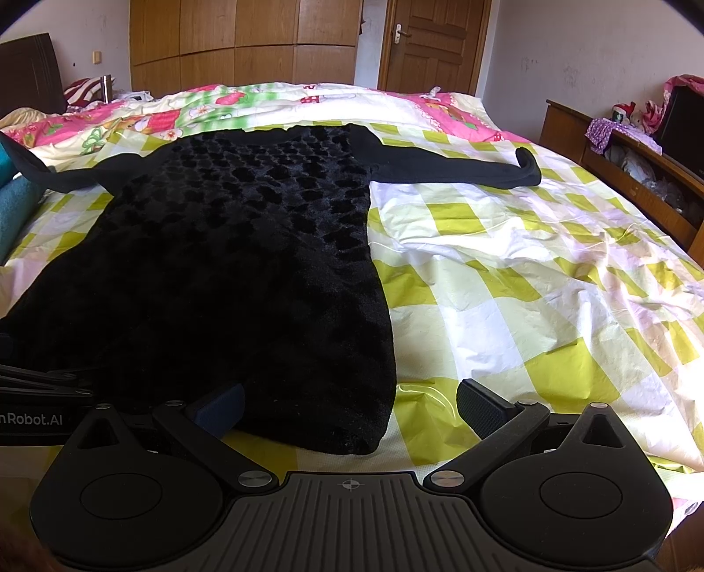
Prompt: Report the point-to-point distance between pixel column 236, row 199 and pixel column 150, row 66. Give it in inches. Just the number.
Response: 92.2

Prompt: Let me know the depth of pixel column 150, row 66. Give it in inches. Just the number.
Response: 59.3

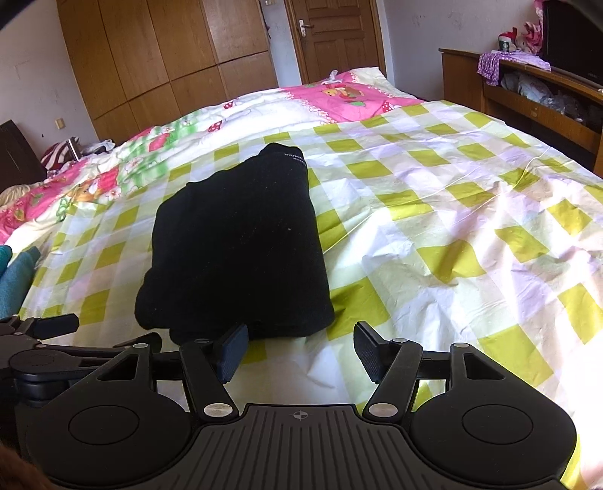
Prompt: Report the point-to-point distance between pixel column 377, row 323 and pixel column 343, row 156. Give it in inches. Just the number.
Response: 12.3

Prompt: Let me know the depth of pixel column 377, row 323. Give it in inches. Just the number.
Response: 8.4

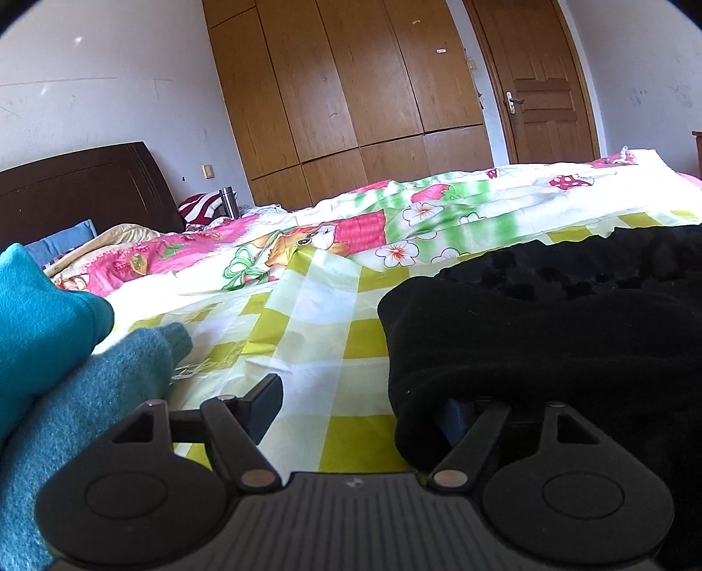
Prompt: Report the point-to-point distance between pixel column 242, row 180 and pixel column 151, row 207. Give it in inches. Just the number.
Response: 41.6

Prompt: Let me know the depth of pixel column 151, row 207. Give it in inches. Just the number.
Response: 43.1

